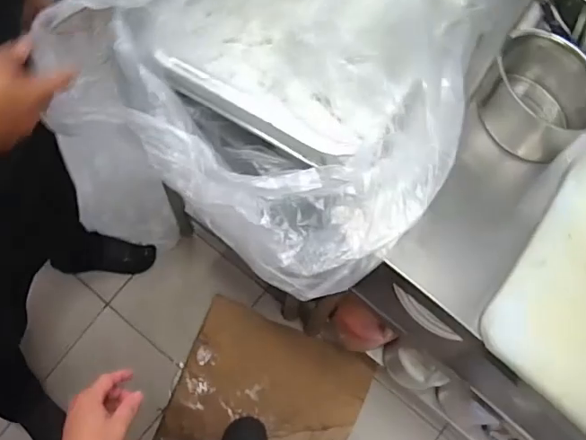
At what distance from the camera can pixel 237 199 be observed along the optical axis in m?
0.604

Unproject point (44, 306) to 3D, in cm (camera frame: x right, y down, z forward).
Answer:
(-69.0, 22.2, 141.9)

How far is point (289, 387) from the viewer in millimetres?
1356

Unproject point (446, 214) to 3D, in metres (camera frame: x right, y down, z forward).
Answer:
(0.189, -0.011, 0.668)

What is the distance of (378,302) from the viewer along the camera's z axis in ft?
3.101

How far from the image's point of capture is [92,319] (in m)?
1.405

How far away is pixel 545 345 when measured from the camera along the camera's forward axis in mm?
586

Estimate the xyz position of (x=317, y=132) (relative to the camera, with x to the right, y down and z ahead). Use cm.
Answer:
(3.0, -10.6, 65.9)

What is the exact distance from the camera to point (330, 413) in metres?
1.335

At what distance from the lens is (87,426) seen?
0.495 m

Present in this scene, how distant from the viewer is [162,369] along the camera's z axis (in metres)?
1.371

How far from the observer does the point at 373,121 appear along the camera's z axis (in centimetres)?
65.4
